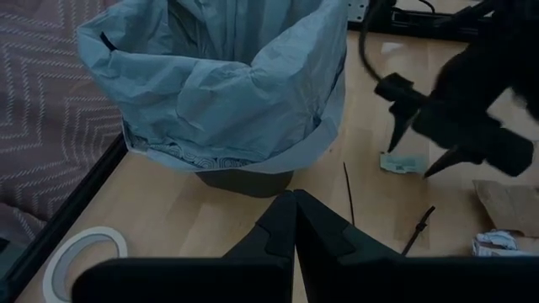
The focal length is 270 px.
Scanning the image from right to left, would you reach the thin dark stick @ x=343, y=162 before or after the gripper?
Before
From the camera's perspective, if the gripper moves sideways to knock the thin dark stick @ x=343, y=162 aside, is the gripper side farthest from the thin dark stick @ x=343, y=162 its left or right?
Left
